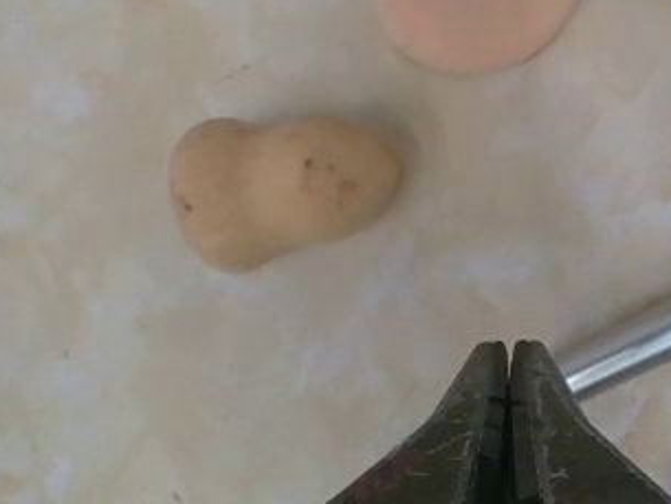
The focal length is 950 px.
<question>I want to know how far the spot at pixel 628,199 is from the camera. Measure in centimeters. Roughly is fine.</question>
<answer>23 cm.</answer>
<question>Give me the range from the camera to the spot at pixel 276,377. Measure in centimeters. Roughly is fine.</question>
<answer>27 cm.</answer>
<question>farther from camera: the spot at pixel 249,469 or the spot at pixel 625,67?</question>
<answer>The spot at pixel 249,469.</answer>
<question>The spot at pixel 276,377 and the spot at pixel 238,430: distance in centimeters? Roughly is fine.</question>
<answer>2 cm.</answer>
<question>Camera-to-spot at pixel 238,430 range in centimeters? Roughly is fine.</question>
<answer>27 cm.</answer>
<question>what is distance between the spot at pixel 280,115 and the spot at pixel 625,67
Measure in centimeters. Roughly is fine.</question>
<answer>10 cm.</answer>
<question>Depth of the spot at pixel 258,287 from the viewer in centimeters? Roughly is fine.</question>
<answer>27 cm.</answer>
